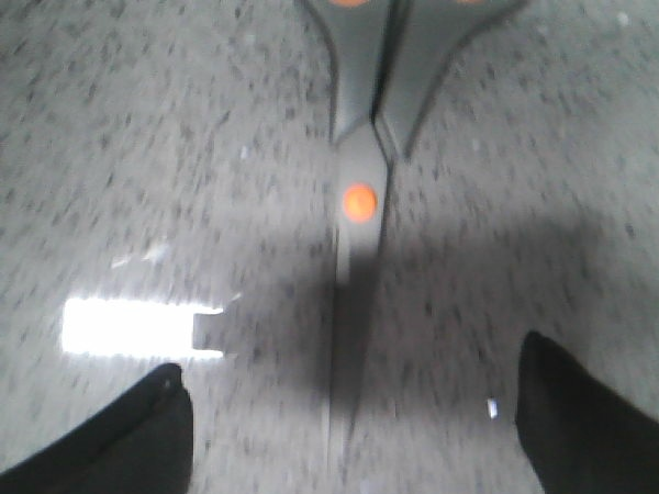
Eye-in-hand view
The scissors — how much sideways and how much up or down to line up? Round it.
right by 0 inches, up by 3 inches
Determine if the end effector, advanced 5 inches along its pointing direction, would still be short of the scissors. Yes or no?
no
